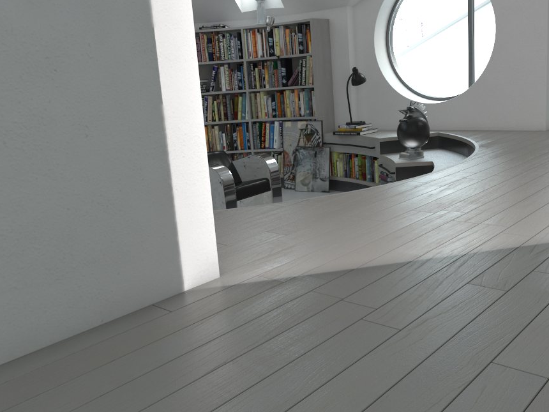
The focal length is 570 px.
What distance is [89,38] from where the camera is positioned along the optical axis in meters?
1.61

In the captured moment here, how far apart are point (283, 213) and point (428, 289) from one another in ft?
4.15

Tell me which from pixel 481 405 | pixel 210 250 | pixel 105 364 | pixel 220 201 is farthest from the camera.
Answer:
pixel 220 201

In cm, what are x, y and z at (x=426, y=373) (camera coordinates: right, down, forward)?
(35, 38, 129)

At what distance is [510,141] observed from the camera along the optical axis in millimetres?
4954

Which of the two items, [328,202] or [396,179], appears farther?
[396,179]

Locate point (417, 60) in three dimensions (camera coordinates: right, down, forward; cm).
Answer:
(657, -667, 2559)

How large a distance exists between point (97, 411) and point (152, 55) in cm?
105

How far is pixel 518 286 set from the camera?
1.74 m

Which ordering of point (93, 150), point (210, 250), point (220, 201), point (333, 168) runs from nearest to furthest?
point (93, 150)
point (210, 250)
point (220, 201)
point (333, 168)

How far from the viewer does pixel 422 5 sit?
35.1 meters

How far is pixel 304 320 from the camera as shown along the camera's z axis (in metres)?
1.63

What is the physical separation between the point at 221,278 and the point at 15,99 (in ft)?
2.99

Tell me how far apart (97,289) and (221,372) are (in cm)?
54

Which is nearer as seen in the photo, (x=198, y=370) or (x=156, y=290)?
(x=198, y=370)

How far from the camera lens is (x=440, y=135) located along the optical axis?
6.04 m

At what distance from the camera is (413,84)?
2590 centimetres

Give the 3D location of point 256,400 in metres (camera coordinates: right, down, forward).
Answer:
(-0.04, 0.42, 1.24)

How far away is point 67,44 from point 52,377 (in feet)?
2.89

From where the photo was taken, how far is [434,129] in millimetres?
6337

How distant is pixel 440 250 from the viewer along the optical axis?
2.14 meters

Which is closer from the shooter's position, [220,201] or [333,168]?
[220,201]

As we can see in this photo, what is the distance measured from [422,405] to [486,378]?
0.60 feet
